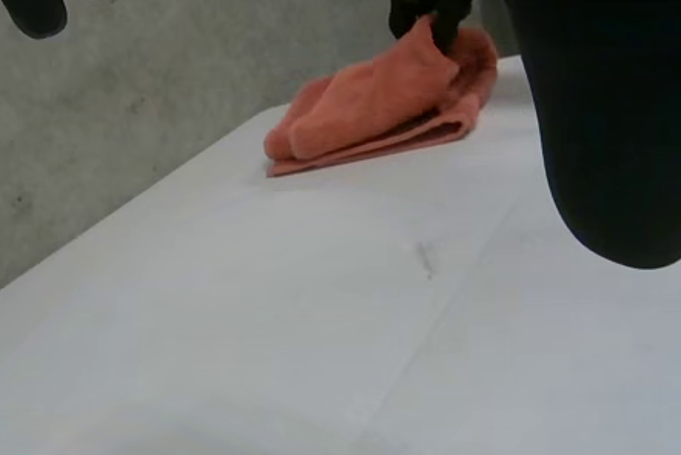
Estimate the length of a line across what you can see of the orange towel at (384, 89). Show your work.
Physical size ≈ 23.0 cm
Endpoints: (288, 109), (495, 67)
Size in the image = sqrt((495 - 288)^2 + (109 - 67)^2) = 211 px
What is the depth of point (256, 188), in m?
0.646
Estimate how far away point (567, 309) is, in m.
0.301
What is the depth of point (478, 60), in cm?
63.5
